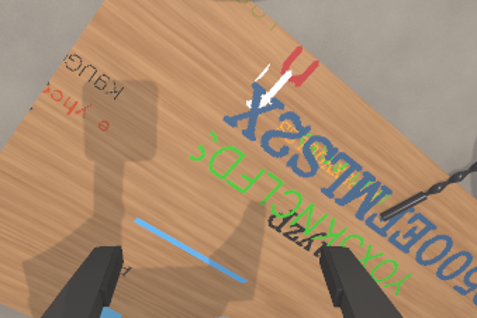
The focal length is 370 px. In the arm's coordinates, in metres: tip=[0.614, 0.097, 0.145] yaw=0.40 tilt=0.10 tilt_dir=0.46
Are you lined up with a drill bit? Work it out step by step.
Drill bit: pixel (429, 192)
Spot straight below the gripper: (206, 154)
Offset right in the image ≈ 0.137 m
Offset up in the image ≈ -0.031 m
Image right, in the arm's axes = (cos(yaw), sin(yaw)) = (cos(0.40), sin(0.40)) = (0.921, 0.389)
Image up, in the arm's axes = (-sin(yaw), cos(yaw)) = (-0.389, 0.921)
Move = offset right × image right + offset up × image up = 0.137 × (0.921, 0.389) + (-0.031) × (-0.389, 0.921) = (0.138, 0.025) m
Goal = tip + move = (0.614, 0.097) + (0.138, 0.025) = (0.752, 0.122) m
Length of the move = √(0.138² + 0.025²) = 0.140 m
Lined up (within 0.02 m)? 0.140 ≥ 0.02, so no
